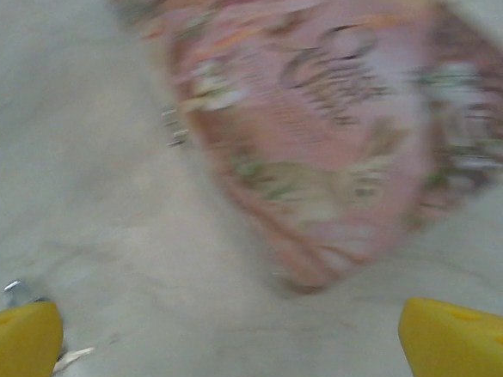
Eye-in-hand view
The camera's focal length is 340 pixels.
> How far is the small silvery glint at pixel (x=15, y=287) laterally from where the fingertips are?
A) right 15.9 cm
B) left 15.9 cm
B) left 15.9 cm
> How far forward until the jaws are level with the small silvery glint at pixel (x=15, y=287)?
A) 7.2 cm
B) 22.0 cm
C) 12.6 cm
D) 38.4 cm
C) 12.6 cm
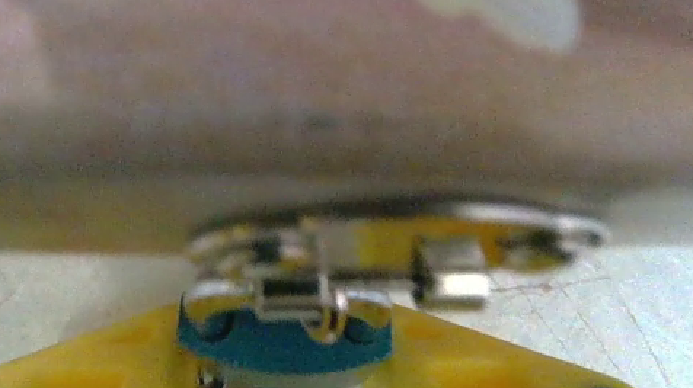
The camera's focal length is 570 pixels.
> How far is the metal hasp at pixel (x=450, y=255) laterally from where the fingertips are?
Right 1.4 cm.
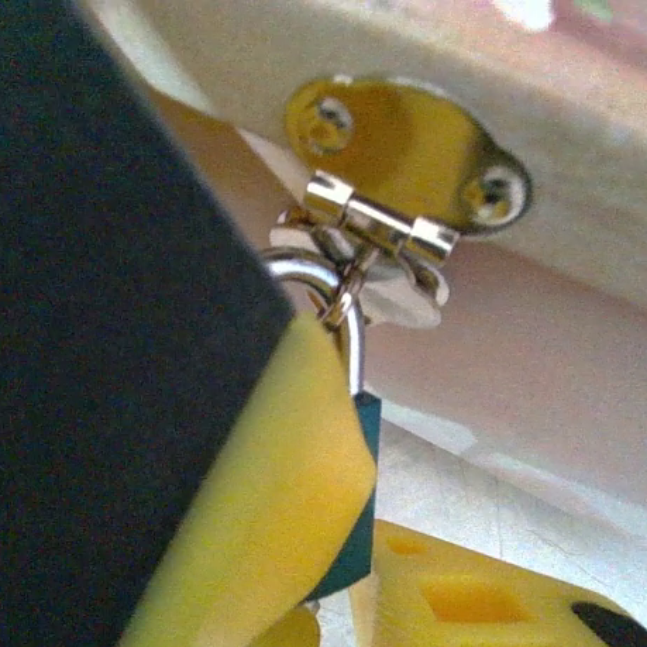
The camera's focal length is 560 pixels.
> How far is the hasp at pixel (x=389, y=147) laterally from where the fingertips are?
Right 1.1 cm.
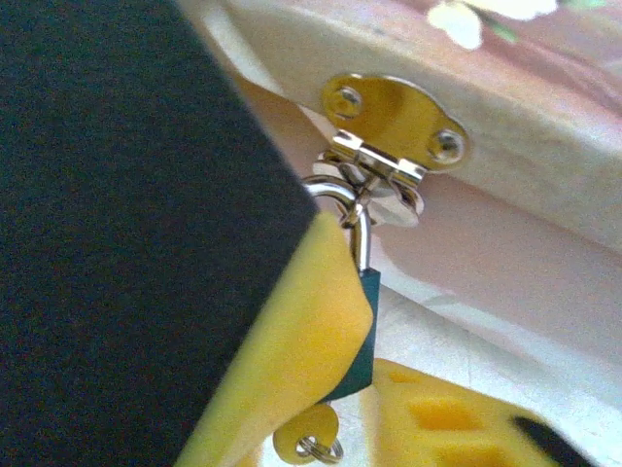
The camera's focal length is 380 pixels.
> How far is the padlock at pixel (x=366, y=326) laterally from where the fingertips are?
Right 1.0 cm.
